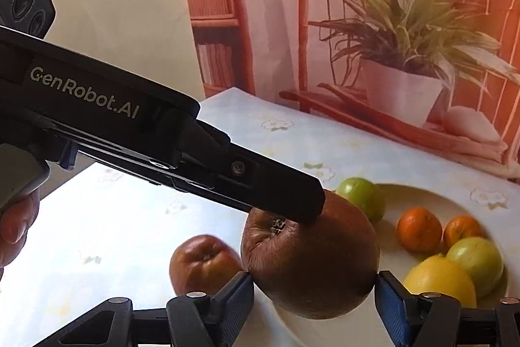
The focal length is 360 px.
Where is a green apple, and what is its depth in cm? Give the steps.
Location: (358, 190)
Edges: (345, 179), (384, 211)
Size in the image = sqrt((384 - 345)^2 + (211 - 179)^2) = 50 px
Real size ≈ 4.6 cm
Depth = focal length * real size / size in the image = 360 * 4.6 / 50 = 33.1 cm
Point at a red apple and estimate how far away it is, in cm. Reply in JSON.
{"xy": [204, 264], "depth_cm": 24.3}
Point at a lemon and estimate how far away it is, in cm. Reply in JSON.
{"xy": [438, 275], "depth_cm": 22.0}
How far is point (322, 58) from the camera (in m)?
0.589
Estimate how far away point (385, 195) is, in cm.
34.4
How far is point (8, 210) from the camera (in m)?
0.103
